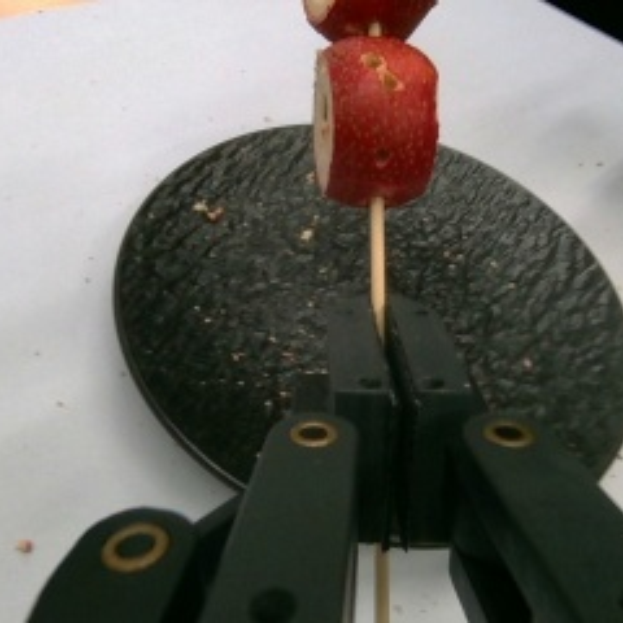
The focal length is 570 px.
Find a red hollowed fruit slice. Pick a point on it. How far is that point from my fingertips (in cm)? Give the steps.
Where the fingertips would meet: at (368, 349), depth ~ 11.4 cm
Red hollowed fruit slice: at (375, 118), depth ~ 9.5 cm
Forward = object depth - fingertip depth = 9.5 - 11.4 = -1.9 cm
Right of the fingertips ~ 0.0 cm
Down from the fingertips ~ -4.0 cm
Distance = sqrt(forward**2 + right**2 + down**2) = sqrt((-1.9)**2 + 0.0**2 + (-4.0)**2) = 4.4 cm
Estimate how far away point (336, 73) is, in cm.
9.7
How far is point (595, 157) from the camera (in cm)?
35.8
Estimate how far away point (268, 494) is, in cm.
6.1
